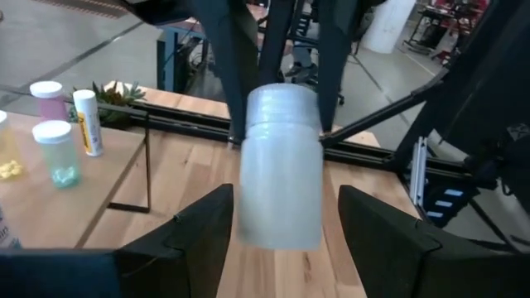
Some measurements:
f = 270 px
* **the yellow vial camera distance:** 25.0 centimeters
* **wrist cam up-down from the gripper's centerline to the bigger white bottle @ (x=282, y=161):** 1.9 centimeters up
* **lateral correction for the bigger white bottle @ (x=282, y=161):** 0.4 centimeters to the left
